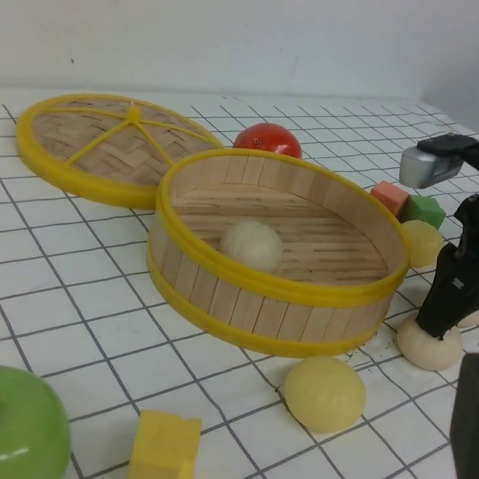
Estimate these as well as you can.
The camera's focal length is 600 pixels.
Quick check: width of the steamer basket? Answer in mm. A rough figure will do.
197
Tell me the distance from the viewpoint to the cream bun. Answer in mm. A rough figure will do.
478
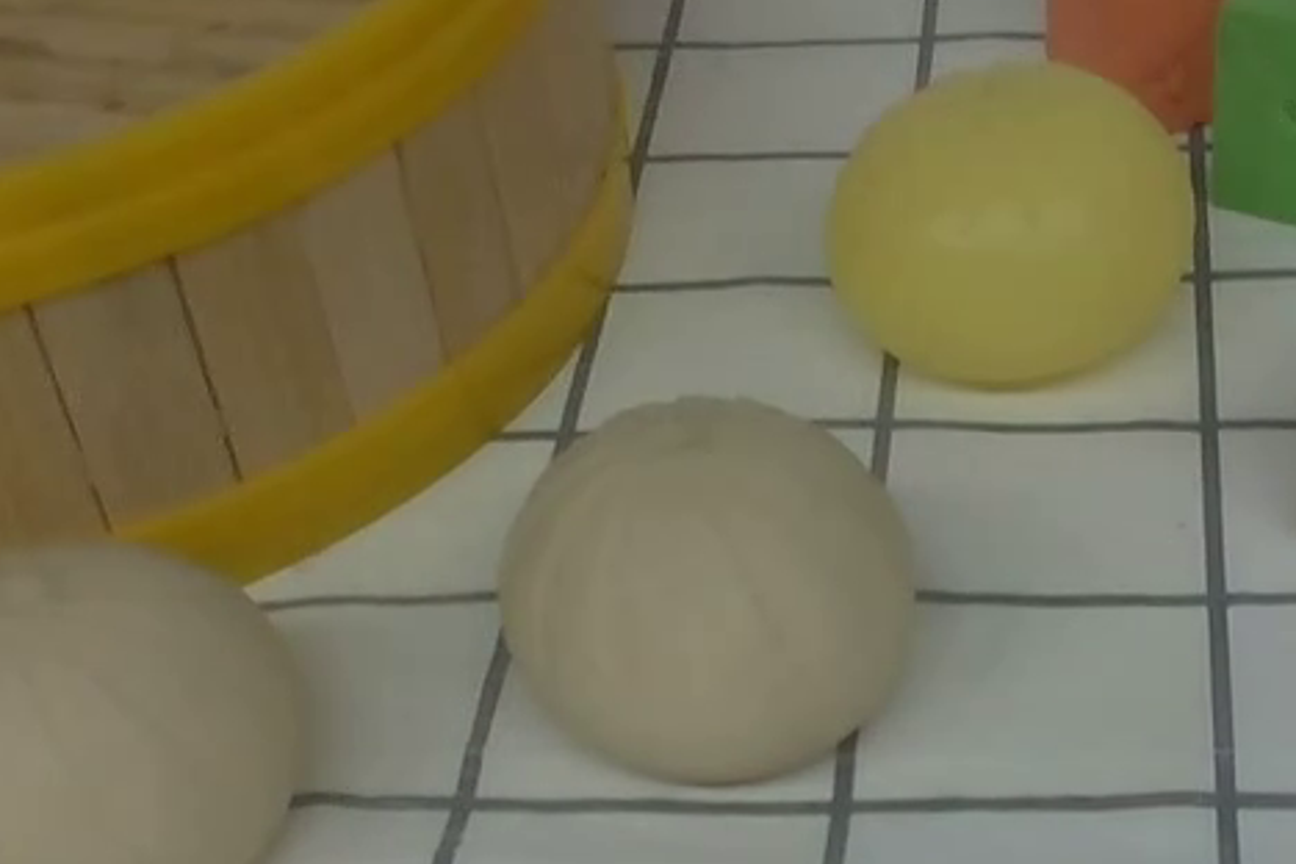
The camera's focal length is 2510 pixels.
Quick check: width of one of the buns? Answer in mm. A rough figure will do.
51
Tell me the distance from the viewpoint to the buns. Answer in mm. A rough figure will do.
301
